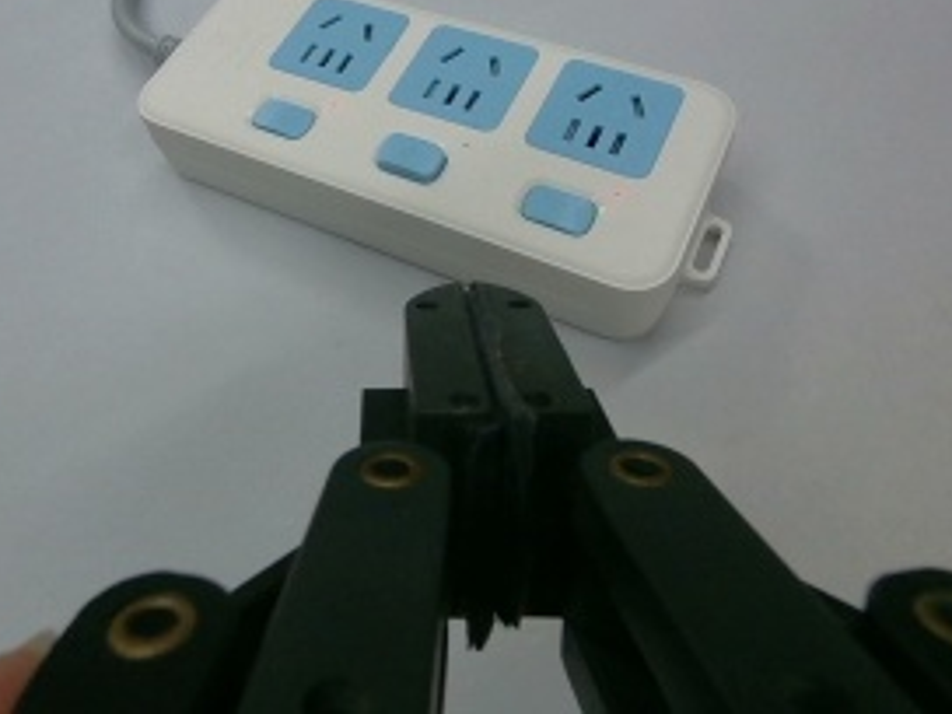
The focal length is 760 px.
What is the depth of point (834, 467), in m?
0.180
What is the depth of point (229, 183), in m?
0.236
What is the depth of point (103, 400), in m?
0.213
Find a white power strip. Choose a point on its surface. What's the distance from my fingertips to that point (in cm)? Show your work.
Where the fingertips would meet: pixel (474, 338), depth ≈ 11.2 cm
White power strip: pixel (491, 152), depth ≈ 20.2 cm
Forward = object depth - fingertip depth = 20.2 - 11.2 = 9.0 cm
Right of the fingertips ≈ 1.3 cm
Down from the fingertips ≈ -4.4 cm
Distance = sqrt(forward^2 + right^2 + down^2) = sqrt(9.0^2 + 1.3^2 + (-4.4)^2) = 10.1 cm
